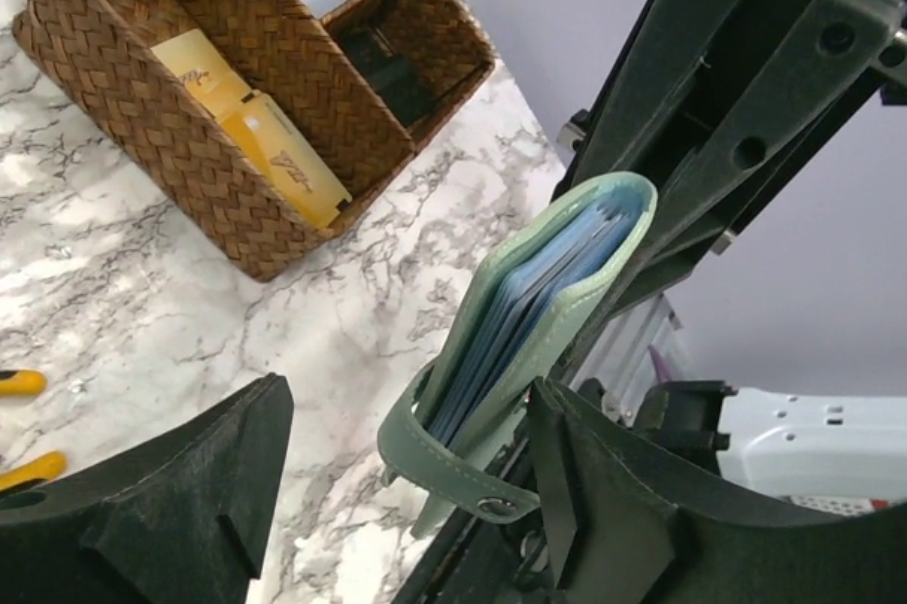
Please find the distance between the brown woven divided tray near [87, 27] and the gripper's fingertips. A rough figure will do.
10 in
Please find the distance between the pale green card holder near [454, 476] and the gripper's fingertips. A rough figure will do.
1 in
